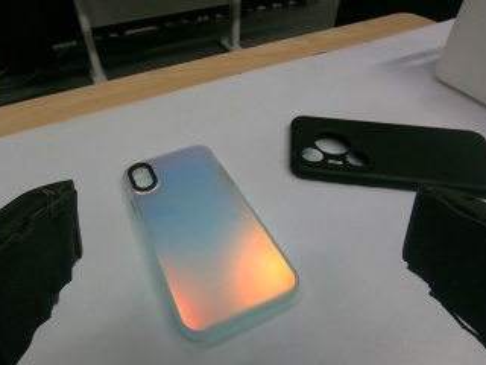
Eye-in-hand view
open gripper how much for the iridescent phone case @ (211, 234) in cm? Number only. -> 7.6
What's the range from the camera to the black phone case @ (397, 155) in cm? Number only. -> 26.4
